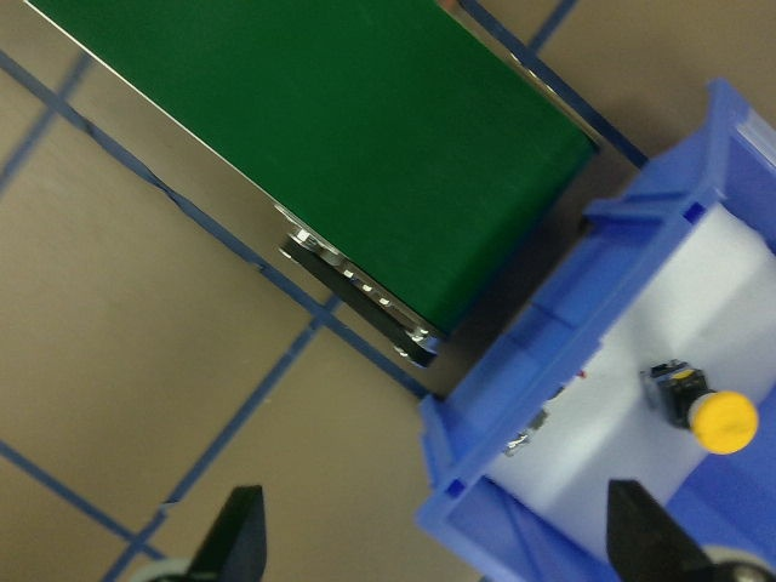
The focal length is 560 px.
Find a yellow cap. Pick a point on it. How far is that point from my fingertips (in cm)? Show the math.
Where the fingertips would meet: at (431, 494), depth ≈ 16.0 cm
Yellow cap: at (723, 417), depth ≈ 36.8 cm
Ahead = object depth - fingertip depth = 36.8 - 16.0 = 20.8 cm
Right of the fingertips ≈ 20.6 cm
Down from the fingertips ≈ 2.5 cm
Distance = sqrt(ahead^2 + right^2 + down^2) = sqrt(20.8^2 + 20.6^2 + 2.5^2) = 29.4 cm
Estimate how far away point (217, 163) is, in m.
0.41
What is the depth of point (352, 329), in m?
0.43
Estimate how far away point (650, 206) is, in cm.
32.4
